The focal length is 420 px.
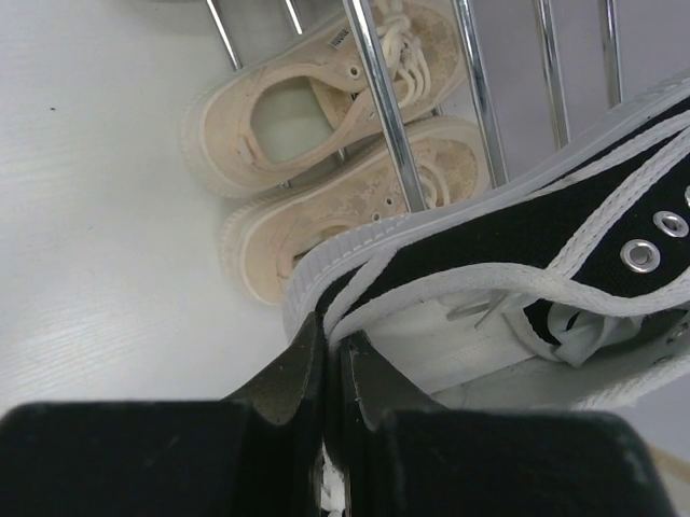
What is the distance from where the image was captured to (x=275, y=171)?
252 millimetres

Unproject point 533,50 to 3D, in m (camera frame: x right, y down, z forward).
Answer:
(0.167, -0.188, 0.371)

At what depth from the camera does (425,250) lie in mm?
119

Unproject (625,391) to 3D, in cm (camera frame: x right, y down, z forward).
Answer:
(8.2, 3.8, 12.2)

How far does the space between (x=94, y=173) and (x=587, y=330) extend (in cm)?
31.1

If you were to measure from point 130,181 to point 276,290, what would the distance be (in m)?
0.139

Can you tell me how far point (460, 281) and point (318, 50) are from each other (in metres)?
0.208

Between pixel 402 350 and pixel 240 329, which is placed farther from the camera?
pixel 240 329

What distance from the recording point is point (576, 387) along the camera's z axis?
0.438 ft

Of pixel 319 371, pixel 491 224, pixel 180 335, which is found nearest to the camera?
pixel 319 371

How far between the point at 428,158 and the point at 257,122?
0.459 ft

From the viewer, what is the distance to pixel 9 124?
266 mm

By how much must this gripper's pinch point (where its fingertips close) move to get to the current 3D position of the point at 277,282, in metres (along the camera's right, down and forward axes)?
(-0.039, -0.007, 0.121)

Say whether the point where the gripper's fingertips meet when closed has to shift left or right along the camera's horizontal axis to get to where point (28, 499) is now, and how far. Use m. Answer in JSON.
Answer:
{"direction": "left", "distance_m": 0.019}

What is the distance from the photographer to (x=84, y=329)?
1.015 ft

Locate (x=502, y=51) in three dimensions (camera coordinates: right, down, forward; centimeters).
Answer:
(14.8, -19.8, 39.3)

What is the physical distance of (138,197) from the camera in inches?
12.24

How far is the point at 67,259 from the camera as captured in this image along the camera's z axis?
0.296 metres

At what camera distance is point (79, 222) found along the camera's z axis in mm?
295

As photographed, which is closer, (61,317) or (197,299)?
(61,317)

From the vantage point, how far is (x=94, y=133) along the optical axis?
289 millimetres

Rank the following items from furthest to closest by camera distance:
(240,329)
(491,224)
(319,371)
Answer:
(240,329) > (491,224) > (319,371)

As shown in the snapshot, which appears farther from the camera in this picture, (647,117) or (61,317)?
(61,317)

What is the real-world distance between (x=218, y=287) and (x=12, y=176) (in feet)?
0.517

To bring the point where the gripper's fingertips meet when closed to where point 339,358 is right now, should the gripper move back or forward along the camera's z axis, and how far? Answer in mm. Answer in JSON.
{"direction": "back", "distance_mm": 49}

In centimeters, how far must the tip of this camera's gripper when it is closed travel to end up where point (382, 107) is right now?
9.7

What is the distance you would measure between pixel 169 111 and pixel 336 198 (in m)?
0.143
